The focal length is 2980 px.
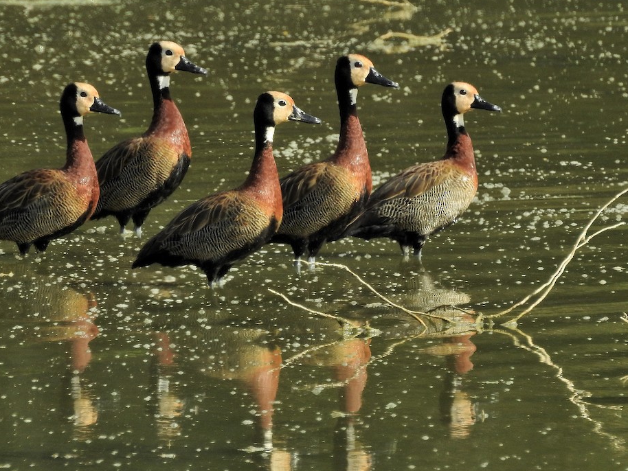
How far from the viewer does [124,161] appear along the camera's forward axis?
2074 cm

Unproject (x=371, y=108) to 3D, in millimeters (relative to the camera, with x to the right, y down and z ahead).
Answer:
(567, -1260, 29438)

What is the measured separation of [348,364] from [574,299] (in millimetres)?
2371

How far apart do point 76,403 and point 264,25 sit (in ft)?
91.5

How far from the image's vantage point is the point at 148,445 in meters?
12.7

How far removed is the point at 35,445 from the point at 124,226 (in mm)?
8494

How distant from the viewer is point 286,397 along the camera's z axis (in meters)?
14.0

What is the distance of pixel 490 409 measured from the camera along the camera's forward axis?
44.0ft

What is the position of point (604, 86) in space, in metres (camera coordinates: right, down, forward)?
(2.98, -1.52, 30.54)

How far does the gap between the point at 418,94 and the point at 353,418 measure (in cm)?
1763

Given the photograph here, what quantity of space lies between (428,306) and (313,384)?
2.85 meters

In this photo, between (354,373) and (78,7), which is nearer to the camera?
(354,373)

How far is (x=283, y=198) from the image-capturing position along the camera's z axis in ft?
61.4

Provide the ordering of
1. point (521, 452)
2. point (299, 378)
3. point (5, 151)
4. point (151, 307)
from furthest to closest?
point (5, 151) → point (151, 307) → point (299, 378) → point (521, 452)

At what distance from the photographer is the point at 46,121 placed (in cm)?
2883

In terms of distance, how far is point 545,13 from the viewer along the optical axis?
41.6 metres

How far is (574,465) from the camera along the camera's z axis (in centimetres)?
1203

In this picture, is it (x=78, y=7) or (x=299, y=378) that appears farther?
(x=78, y=7)

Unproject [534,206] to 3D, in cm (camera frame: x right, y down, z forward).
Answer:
(159, -21, 2145)

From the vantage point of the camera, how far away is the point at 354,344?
51.4 feet

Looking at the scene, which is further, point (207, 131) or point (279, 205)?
point (207, 131)

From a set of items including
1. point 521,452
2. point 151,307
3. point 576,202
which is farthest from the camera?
point 576,202

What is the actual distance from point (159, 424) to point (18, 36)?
27189 millimetres
